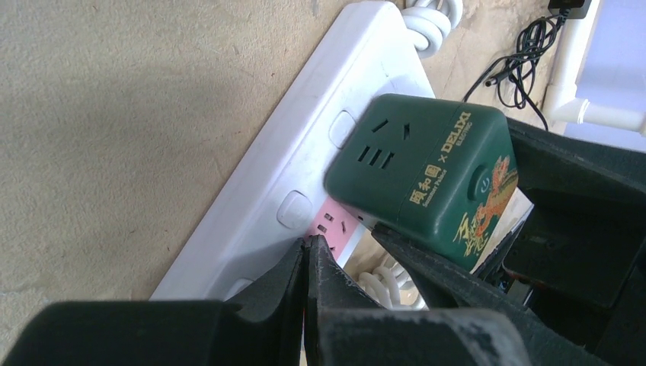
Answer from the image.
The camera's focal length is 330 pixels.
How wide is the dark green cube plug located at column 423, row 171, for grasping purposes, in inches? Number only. 2.9
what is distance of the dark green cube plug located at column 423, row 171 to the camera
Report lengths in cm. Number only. 11.7
